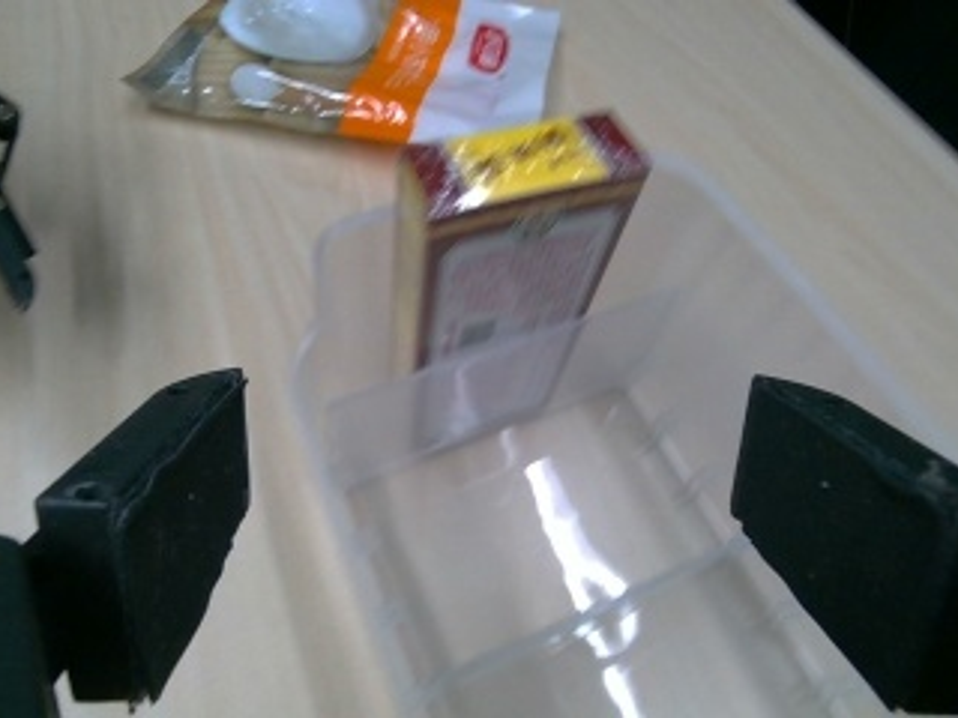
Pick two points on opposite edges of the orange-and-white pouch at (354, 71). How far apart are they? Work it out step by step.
Actual size ≈ 21.9 cm
Opposite edges: (133, 71), (546, 71)
Apparent size = 546 - 133 = 413 px
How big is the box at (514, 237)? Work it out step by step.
Actual size ≈ 6.3 cm
Opposite edges: (395, 259), (628, 217)
Apparent size = √((628 - 395)² + (259 - 217)²) = 237 px
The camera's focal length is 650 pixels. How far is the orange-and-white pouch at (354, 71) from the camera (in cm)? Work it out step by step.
Distance = focal length × actual size / apparent size = 650 × 21.9 / 413 = 34.5 cm
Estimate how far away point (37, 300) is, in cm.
27.5
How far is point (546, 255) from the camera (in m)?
0.174
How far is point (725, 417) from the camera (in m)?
0.230
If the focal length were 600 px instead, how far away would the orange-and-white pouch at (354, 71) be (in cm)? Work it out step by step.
Distance = focal length × actual size / apparent size = 600 × 21.9 / 413 = 31.8 cm
